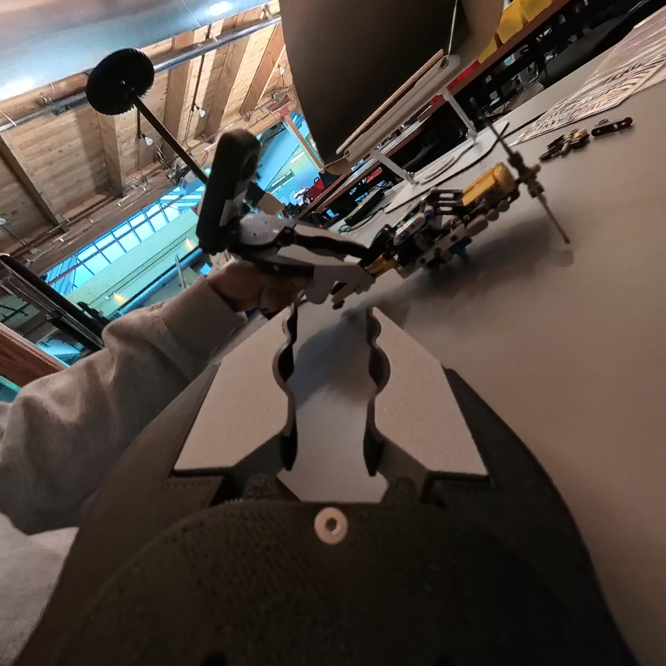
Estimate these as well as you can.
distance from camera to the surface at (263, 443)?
I'd estimate 68mm.

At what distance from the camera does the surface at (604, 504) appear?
Close to 89mm.

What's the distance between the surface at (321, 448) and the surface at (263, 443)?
137mm

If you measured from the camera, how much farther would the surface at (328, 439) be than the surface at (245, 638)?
158mm more distance.

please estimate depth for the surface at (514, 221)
248mm from the camera.

